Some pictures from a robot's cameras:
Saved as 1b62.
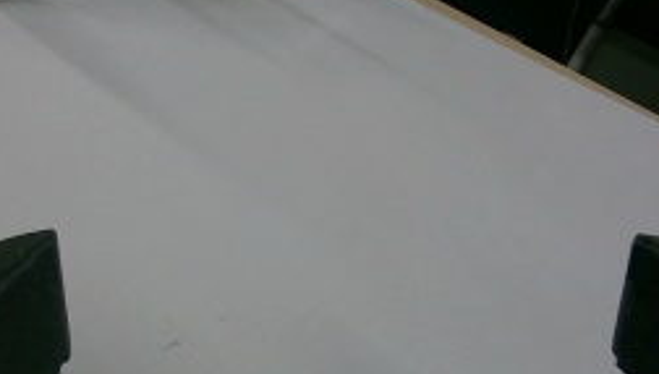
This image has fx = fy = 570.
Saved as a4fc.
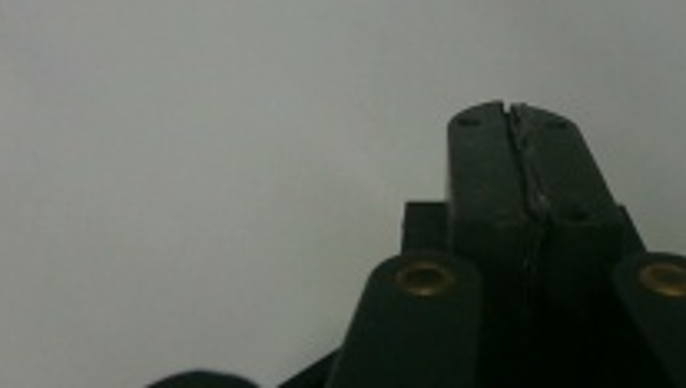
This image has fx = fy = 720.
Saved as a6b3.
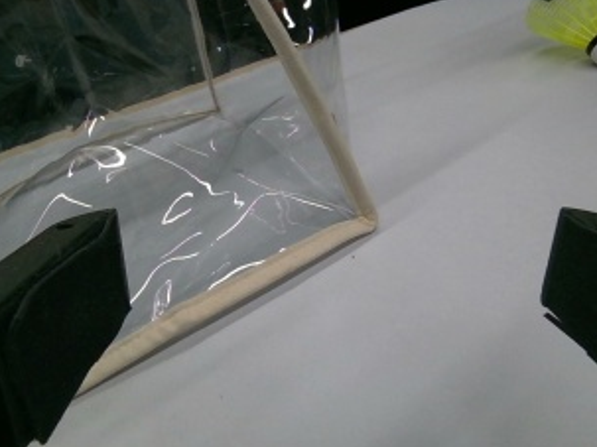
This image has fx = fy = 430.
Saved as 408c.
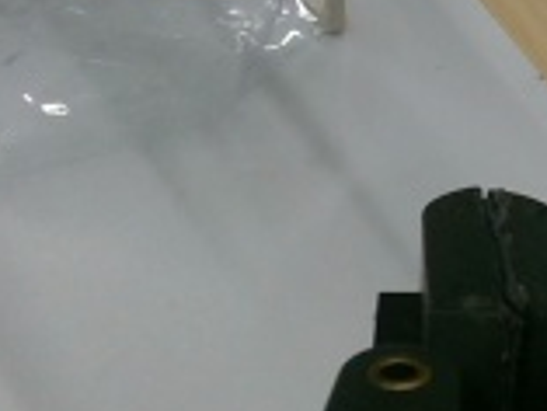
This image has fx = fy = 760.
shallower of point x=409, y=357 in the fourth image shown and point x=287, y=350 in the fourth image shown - Point x=409, y=357 in the fourth image shown
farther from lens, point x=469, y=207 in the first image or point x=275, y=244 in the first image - Point x=469, y=207 in the first image
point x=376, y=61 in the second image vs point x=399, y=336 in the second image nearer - Point x=399, y=336 in the second image
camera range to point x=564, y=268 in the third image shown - 84 millimeters
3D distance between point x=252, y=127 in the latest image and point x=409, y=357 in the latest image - 319 millimeters
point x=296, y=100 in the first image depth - 309 millimeters
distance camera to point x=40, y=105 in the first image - 244 millimeters
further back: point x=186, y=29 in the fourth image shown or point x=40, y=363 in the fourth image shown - Point x=186, y=29 in the fourth image shown
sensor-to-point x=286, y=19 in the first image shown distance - 388 millimeters
